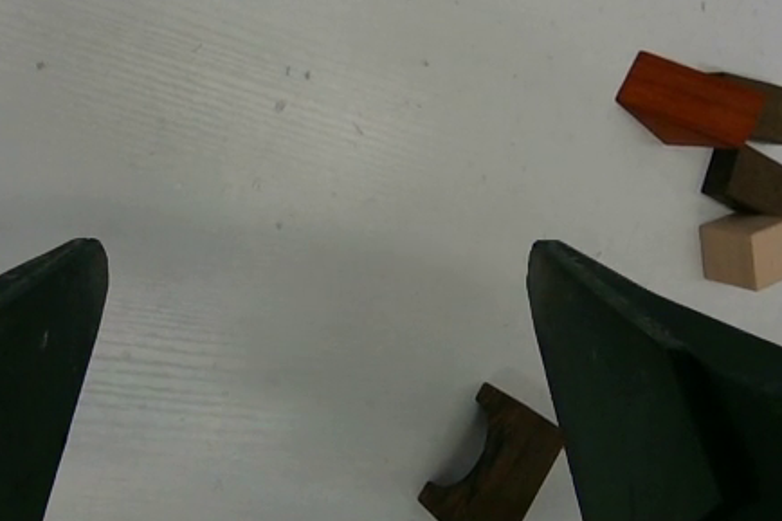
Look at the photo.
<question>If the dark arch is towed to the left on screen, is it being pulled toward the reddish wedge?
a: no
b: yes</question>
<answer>a</answer>
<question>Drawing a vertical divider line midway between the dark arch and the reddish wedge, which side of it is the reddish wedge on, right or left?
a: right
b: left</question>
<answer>a</answer>
